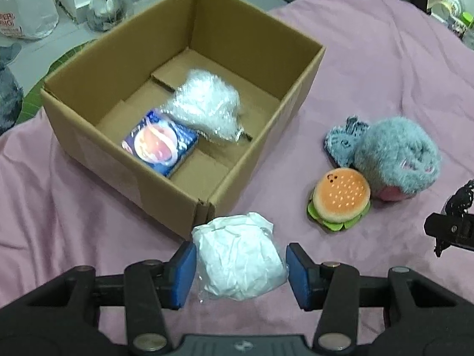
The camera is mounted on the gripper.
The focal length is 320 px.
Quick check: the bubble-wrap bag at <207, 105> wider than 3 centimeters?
yes

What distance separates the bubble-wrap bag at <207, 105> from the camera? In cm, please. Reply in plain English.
The bubble-wrap bag at <207, 105> lies at roughly 26.8 centimeters from the camera.

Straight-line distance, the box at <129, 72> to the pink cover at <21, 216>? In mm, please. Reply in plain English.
The distance from the box at <129, 72> to the pink cover at <21, 216> is 168 millimeters.

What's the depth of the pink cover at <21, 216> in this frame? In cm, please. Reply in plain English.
The camera is separated from the pink cover at <21, 216> by 22.4 centimeters.

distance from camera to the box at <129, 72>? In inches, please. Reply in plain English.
From where the picture was taken, the box at <129, 72> is about 10.9 inches away.

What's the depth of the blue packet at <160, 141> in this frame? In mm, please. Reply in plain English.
In this image, the depth of the blue packet at <160, 141> is roughly 258 millimeters.

